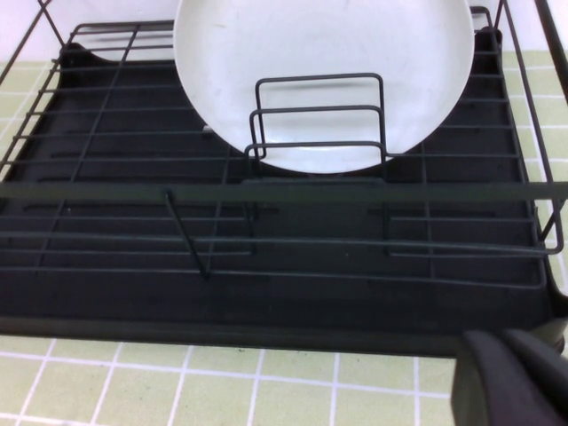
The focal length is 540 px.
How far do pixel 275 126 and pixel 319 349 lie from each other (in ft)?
0.515

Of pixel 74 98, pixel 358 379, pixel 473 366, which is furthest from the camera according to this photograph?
pixel 74 98

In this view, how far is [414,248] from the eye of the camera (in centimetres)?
35.4

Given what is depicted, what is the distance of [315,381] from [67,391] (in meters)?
0.149

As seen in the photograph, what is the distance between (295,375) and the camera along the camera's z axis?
1.054ft

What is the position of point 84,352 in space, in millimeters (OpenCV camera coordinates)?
(-124, 80, 340)

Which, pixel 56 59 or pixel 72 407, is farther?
pixel 56 59

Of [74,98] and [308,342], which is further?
[74,98]

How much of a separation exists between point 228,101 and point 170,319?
14.9 centimetres

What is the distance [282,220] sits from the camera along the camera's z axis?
1.236 feet

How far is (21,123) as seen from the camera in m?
0.467

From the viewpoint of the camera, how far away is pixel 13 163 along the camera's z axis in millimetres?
435

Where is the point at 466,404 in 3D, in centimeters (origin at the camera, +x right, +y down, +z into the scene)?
(3.7, 3.6, 10.8)

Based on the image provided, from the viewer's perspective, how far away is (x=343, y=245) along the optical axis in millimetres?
361

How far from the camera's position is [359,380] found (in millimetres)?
316

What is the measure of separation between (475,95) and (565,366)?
365mm

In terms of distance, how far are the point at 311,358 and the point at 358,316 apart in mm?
39

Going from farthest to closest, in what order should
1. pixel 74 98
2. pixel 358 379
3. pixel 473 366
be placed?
1. pixel 74 98
2. pixel 358 379
3. pixel 473 366

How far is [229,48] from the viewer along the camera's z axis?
345mm

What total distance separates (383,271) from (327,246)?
4.1cm

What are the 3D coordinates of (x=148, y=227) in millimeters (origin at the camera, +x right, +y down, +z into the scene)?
(-96, 2, 385)

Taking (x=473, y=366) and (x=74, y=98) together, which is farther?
(x=74, y=98)

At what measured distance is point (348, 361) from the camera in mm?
323
